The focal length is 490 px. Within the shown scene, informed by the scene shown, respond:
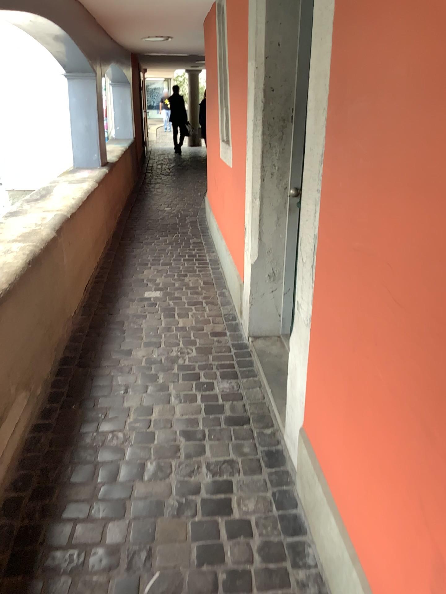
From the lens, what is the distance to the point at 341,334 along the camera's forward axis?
128cm

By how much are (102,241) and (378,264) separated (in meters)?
3.47

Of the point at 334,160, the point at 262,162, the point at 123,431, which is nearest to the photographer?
the point at 334,160

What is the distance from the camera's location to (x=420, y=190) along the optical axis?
2.66ft

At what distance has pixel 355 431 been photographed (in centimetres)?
121

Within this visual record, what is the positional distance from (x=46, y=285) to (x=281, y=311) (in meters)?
1.22

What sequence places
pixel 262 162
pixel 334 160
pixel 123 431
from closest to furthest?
pixel 334 160 < pixel 123 431 < pixel 262 162

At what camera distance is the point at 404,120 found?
86 cm

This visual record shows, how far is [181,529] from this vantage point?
161 centimetres

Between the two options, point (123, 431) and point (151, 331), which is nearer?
point (123, 431)

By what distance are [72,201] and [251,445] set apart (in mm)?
2130

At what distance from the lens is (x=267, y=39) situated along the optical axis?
7.33ft

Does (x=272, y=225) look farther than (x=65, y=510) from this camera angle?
Yes

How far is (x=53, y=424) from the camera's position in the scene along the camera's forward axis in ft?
6.93

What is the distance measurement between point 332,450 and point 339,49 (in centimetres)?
107

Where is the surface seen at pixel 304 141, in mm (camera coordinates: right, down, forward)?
(376, -681, 2254)

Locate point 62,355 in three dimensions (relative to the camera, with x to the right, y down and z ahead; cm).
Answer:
(-86, 35, 265)

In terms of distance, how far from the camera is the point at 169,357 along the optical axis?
8.69ft

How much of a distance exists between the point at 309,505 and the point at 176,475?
0.51 m

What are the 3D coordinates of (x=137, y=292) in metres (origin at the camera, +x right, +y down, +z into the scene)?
(-0.60, 0.01, 3.47)

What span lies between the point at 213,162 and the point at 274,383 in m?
2.09

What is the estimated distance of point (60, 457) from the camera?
6.31ft

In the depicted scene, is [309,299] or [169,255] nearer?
[309,299]
